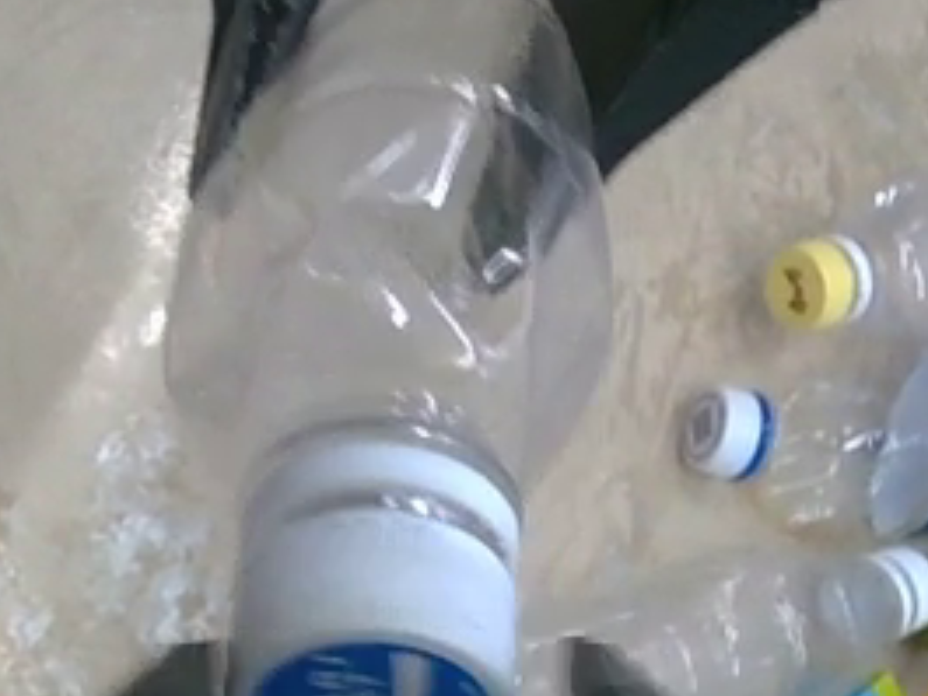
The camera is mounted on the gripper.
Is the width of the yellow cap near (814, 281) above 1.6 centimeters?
yes
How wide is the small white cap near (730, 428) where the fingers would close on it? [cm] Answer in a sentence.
A gripper closing on the small white cap near (730, 428) needs an opening of about 3.1 centimeters.
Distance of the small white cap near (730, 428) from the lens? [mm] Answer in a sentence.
Looking through the camera, the small white cap near (730, 428) is about 451 millimeters away.
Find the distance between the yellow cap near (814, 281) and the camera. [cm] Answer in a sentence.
The camera sees the yellow cap near (814, 281) at a depth of 45.4 centimeters.
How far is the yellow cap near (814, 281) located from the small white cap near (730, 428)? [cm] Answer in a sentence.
The distance from the yellow cap near (814, 281) to the small white cap near (730, 428) is 5.7 centimeters.
